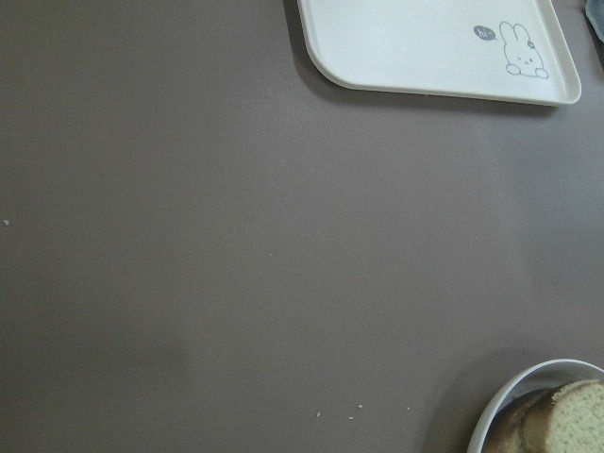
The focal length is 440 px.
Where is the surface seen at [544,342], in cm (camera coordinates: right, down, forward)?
(18.9, 8.9, 34.3)

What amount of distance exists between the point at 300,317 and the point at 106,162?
0.145 metres

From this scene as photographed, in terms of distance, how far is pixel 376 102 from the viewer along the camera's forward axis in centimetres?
34.4

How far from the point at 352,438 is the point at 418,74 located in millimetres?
285

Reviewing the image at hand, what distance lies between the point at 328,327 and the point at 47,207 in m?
0.174

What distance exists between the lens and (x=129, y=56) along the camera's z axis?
0.274 meters

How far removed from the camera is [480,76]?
0.400m

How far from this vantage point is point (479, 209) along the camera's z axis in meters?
0.355

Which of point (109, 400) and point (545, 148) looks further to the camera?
point (545, 148)

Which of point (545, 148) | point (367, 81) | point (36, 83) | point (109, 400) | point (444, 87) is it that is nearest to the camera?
point (109, 400)

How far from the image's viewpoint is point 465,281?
1.079 feet

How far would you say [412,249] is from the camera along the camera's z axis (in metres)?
0.318

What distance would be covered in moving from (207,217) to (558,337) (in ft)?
0.955

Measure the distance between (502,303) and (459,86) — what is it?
189 mm

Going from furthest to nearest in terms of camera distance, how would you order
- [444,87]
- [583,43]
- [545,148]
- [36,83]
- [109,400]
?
[583,43], [545,148], [444,87], [36,83], [109,400]

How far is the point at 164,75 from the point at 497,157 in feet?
0.917

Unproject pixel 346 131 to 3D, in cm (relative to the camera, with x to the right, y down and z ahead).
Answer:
(3.3, -7.2, 32.4)

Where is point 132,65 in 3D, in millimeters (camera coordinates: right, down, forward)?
(-106, -102, 273)

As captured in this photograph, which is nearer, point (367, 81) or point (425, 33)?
point (367, 81)

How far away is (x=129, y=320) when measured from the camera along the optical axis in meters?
0.232

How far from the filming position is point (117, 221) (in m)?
0.244

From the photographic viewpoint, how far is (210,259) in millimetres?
258
